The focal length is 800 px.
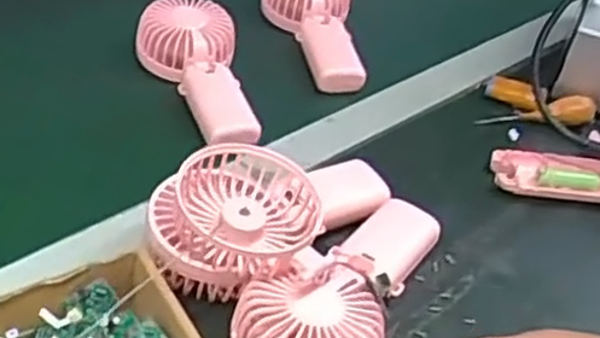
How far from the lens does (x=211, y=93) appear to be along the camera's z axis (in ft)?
2.156

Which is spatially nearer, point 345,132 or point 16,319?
point 16,319

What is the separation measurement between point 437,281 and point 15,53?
0.383m

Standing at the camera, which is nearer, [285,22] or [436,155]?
[436,155]

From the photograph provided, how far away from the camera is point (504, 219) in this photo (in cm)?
61.3

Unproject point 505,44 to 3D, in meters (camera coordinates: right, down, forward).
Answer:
(0.195, -0.120, 0.776)

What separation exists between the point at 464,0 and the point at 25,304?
1.056 meters

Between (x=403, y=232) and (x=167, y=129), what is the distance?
0.223m

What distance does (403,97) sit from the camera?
0.782 meters

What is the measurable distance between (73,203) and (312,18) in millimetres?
279

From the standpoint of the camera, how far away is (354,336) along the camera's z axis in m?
0.463

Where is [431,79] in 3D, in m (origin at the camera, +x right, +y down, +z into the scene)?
(0.126, -0.087, 0.779)

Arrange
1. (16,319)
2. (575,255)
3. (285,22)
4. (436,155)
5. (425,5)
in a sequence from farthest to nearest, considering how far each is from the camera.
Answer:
(425,5), (285,22), (436,155), (575,255), (16,319)

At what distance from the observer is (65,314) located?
451mm

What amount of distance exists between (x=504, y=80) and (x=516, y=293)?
0.775 ft

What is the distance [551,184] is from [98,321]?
1.218 feet

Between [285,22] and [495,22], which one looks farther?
[495,22]

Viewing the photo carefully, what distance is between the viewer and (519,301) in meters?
0.555

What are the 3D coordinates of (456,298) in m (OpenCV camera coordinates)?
(0.103, 0.086, 0.546)

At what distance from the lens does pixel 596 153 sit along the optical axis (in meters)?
0.650

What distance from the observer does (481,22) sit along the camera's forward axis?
139.0 cm

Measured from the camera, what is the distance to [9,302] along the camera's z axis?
0.433 metres

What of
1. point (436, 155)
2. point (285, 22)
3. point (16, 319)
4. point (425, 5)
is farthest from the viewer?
point (425, 5)
